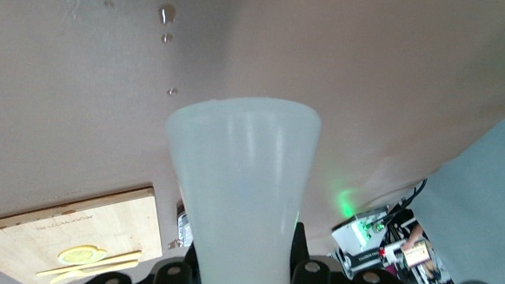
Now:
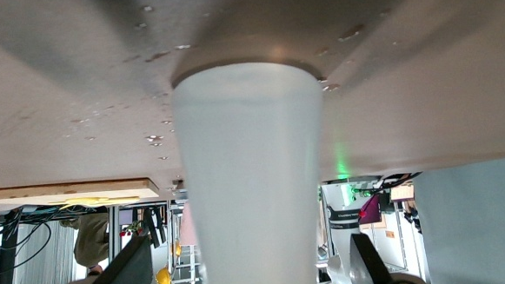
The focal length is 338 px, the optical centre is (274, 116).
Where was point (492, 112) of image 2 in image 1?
out of view
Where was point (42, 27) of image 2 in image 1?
out of view
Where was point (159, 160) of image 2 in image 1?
[167, 101]
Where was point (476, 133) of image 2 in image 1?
[450, 34]
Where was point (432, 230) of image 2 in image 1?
[461, 271]
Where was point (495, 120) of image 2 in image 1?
out of view
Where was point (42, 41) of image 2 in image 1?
out of view
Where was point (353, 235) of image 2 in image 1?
on the gripper
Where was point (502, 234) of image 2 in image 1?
out of view
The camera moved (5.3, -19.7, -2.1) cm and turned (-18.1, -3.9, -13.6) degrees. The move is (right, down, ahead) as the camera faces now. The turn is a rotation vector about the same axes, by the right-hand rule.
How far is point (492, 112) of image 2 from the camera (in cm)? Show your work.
Same point in image 1: out of view, so can't triangulate
Depth: about 28.0 cm
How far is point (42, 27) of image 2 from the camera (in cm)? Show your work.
Same point in image 1: out of view, so can't triangulate
Depth: about 9.5 cm
